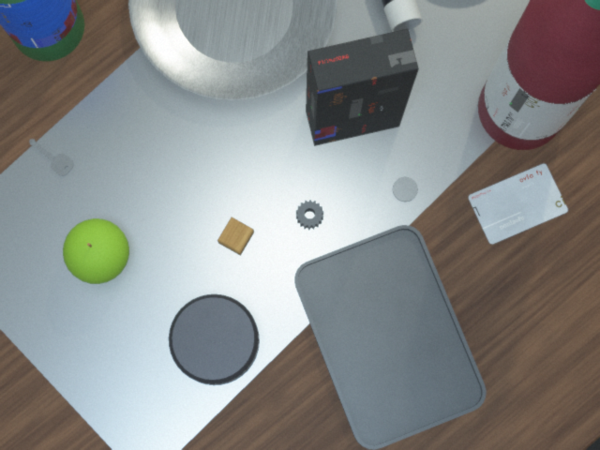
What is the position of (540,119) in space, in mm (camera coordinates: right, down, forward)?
(218, -96, 988)

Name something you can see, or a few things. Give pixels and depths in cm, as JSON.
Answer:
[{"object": "card", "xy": [517, 203], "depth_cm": 108.2}, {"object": "can", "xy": [214, 339], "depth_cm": 102.1}]

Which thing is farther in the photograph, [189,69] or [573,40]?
[189,69]

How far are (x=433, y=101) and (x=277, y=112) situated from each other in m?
0.159

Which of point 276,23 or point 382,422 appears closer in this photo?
point 382,422

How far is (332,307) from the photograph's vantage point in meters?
1.059

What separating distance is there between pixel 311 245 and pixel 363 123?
13.0 centimetres

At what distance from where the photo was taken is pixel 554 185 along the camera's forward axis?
108.6 centimetres

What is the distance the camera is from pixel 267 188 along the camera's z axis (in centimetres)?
108.4

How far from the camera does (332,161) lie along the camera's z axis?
1090mm

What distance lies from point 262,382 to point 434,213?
0.238 m

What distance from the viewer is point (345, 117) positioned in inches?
40.03

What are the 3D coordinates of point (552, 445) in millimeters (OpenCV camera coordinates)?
(241, 211, 1038)

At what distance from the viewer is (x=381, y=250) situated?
1070mm

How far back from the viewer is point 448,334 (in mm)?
1055

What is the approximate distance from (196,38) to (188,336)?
30.7cm

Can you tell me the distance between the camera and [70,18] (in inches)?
41.69

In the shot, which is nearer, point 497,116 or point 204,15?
point 497,116
